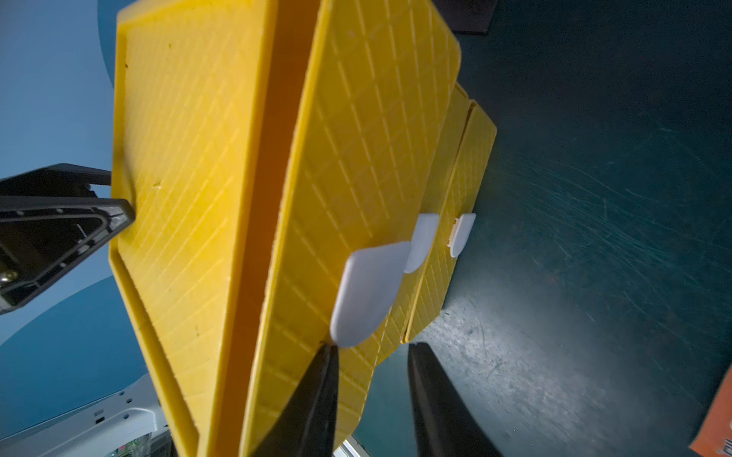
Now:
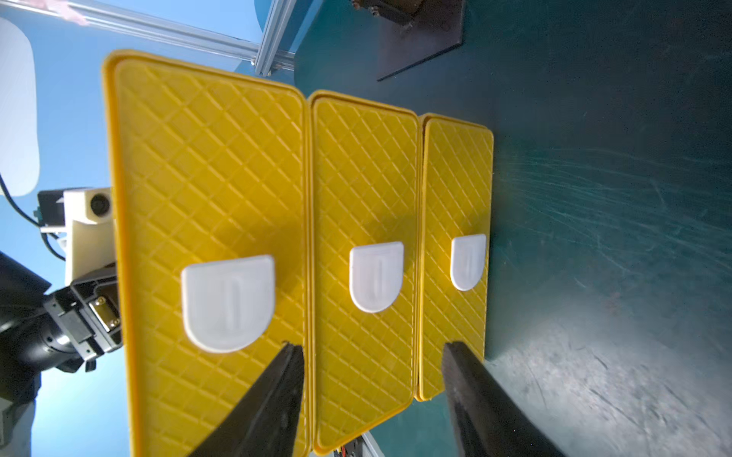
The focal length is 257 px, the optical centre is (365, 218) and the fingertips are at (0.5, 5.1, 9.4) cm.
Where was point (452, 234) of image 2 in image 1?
[456, 210]
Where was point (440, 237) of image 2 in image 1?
[450, 211]
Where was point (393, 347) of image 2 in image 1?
[401, 301]
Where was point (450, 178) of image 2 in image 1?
[468, 162]
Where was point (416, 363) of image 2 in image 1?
[409, 314]
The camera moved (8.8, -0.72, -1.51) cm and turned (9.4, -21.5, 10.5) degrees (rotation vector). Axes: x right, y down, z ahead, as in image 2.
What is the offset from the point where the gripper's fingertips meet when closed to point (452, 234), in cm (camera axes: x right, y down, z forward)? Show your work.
In image 1: (456, 210)
Lens distortion: small
With the camera's turn undone = (456, 210) rotated by (-9.4, 21.5, -10.5) degrees = (589, 225)
Shift in x = 589 - 452 = 137 px
Pixels from centre = 589 - 365 = 224 px
Depth = (focal length * move right - pixels from centre * move ahead) / shift = (257 * 8.8 - 224 * (-1.51)) / 137 = (2261.6 - (-338.24)) / 137 = 2599.84 / 137 = 19.0 cm
Right of the camera = (x - centre x) * depth / focal length = (452 - 365) * 19.0 / 257 = 6.4 cm
Down from the camera = (y - centre y) * depth / focal length = (234 - 218) * 19.0 / 257 = 1.2 cm
Offset = (right, down, depth) - fingertips = (6.4, 1.2, 19.0) - (0.5, 5.1, 9.4) = (5.9, -3.9, 9.6) cm
If I closed now, would that point be between the fingertips? no
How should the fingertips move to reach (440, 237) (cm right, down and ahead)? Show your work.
In image 1: (450, 211)
Lens distortion: small
With the camera's turn undone = (450, 211) rotated by (-9.4, 21.5, -10.5) degrees = (580, 227)
Shift in x = 580 - 440 = 140 px
Pixels from centre = 580 - 365 = 215 px
Depth = (focal length * move right - pixels from centre * move ahead) / shift = (257 * 8.8 - 215 * (-1.51)) / 140 = (2261.6 - (-324.65)) / 140 = 2586.25 / 140 = 18.5 cm
Right of the camera = (x - centre x) * depth / focal length = (440 - 365) * 18.5 / 257 = 5.4 cm
Down from the camera = (y - centre y) * depth / focal length = (237 - 218) * 18.5 / 257 = 1.4 cm
Offset = (right, down, depth) - fingertips = (5.4, 1.4, 18.5) - (0.5, 5.1, 9.4) = (4.9, -3.7, 9.1) cm
If I closed now, would that point be between the fingertips? no
